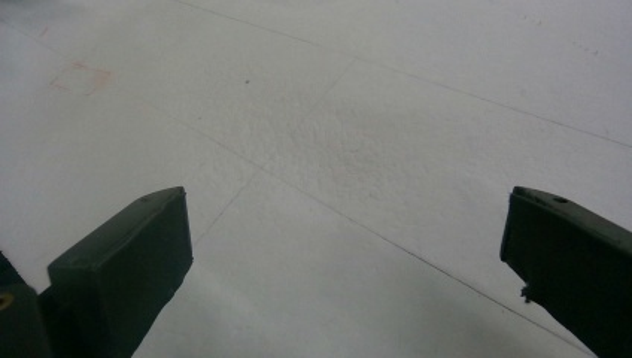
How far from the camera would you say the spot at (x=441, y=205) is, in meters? 0.148 meters
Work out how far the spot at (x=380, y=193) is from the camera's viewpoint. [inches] 6.1 inches
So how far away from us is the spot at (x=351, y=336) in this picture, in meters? 0.127 meters
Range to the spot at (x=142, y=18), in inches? 10.4 inches
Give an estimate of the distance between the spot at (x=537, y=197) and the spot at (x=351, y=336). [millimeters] 84 millimeters
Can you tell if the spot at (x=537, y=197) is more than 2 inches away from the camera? yes
